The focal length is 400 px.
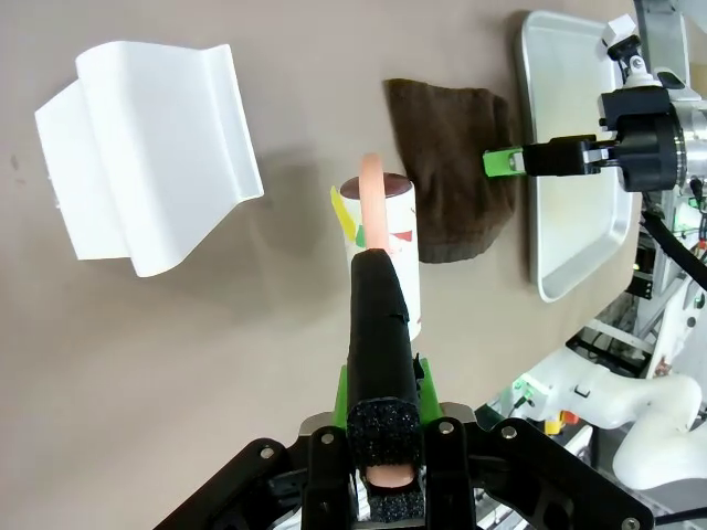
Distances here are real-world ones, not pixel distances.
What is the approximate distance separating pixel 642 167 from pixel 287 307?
0.307 m

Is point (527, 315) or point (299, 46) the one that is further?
point (527, 315)

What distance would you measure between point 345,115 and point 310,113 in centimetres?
3.0

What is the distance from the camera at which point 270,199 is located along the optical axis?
0.285 metres

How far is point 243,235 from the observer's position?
0.282 m

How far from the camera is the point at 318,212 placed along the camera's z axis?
310 millimetres

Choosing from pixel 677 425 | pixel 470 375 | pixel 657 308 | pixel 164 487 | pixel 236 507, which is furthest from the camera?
pixel 657 308

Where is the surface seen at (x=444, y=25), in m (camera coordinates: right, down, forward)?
(0.077, -0.242, 0.312)

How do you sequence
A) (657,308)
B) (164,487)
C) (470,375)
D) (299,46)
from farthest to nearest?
(657,308)
(470,375)
(164,487)
(299,46)

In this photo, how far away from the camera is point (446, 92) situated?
32.8cm

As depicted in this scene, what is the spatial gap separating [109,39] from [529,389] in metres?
0.897

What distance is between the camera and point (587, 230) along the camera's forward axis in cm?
55.7

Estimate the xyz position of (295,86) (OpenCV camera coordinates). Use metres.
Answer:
(-0.048, -0.146, 0.265)

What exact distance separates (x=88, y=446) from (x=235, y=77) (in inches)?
11.92

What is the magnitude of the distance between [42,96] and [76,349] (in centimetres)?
17.7

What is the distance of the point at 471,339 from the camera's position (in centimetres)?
47.0

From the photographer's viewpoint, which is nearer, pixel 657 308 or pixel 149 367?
pixel 149 367

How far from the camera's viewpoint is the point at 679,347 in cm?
201.4

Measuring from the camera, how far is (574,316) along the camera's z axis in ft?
2.057

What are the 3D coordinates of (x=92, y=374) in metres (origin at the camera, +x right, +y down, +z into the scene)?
(-0.201, 0.066, 0.246)

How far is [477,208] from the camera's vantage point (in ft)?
1.171

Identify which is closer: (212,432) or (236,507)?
(236,507)

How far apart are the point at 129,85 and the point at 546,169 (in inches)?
11.92
